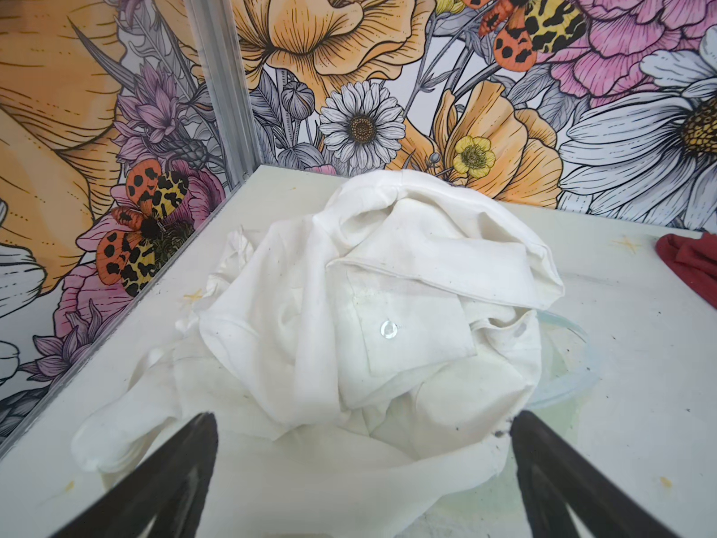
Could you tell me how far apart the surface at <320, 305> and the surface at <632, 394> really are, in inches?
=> Around 10.6 inches.
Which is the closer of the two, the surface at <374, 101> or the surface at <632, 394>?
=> The surface at <632, 394>.
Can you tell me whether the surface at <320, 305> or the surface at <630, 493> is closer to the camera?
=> The surface at <320, 305>.
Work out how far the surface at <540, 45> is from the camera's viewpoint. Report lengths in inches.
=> Around 13.1 inches.
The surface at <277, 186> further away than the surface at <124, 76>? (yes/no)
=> Yes.
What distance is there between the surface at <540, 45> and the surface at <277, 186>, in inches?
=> Around 14.4 inches.
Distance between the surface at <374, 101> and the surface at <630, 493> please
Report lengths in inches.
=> Around 17.6 inches.
